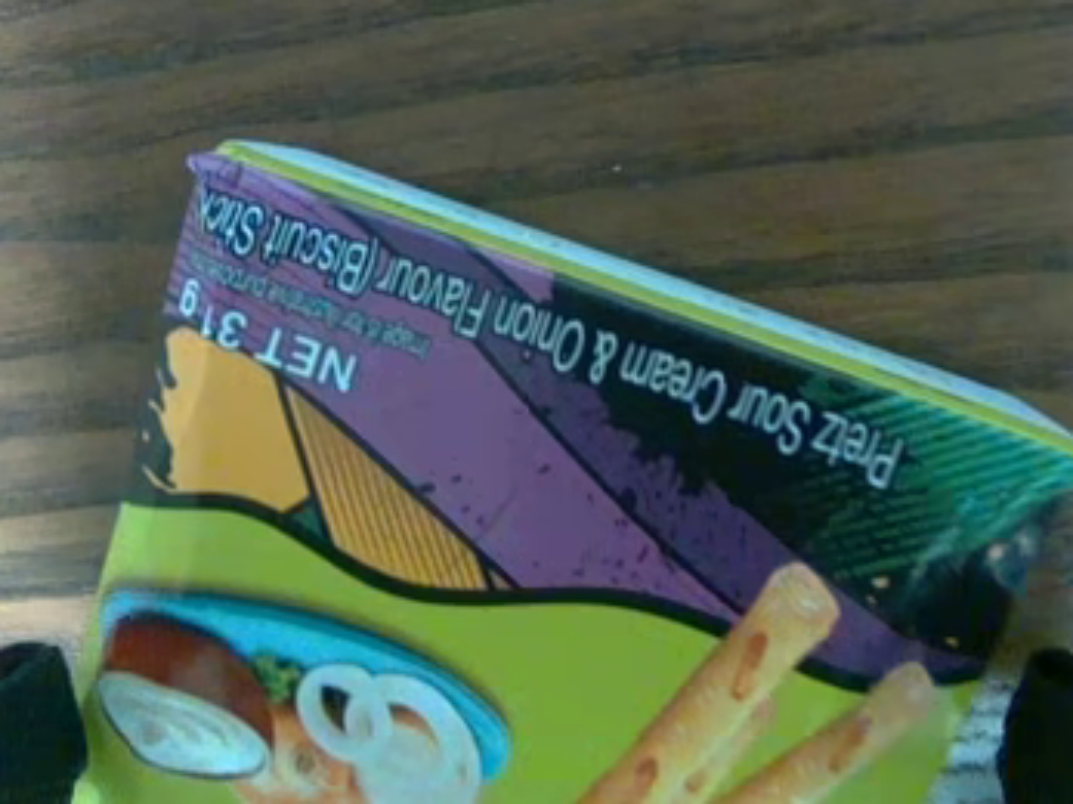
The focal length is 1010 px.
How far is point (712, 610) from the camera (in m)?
0.08
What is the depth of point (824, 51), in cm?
10.0
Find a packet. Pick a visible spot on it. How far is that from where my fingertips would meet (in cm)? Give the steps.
Where the fingertips would meet: pixel (522, 703), depth ≈ 9.5 cm
Packet: pixel (558, 502), depth ≈ 8.0 cm
Forward = object depth - fingertip depth = 8.0 - 9.5 = -1.5 cm
Right of the fingertips ≈ 0.3 cm
Down from the fingertips ≈ -2.1 cm
Straight-line distance = sqrt(forward^2 + right^2 + down^2) = sqrt((-1.5)^2 + 0.3^2 + (-2.1)^2) = 2.6 cm
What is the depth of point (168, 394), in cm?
8.6
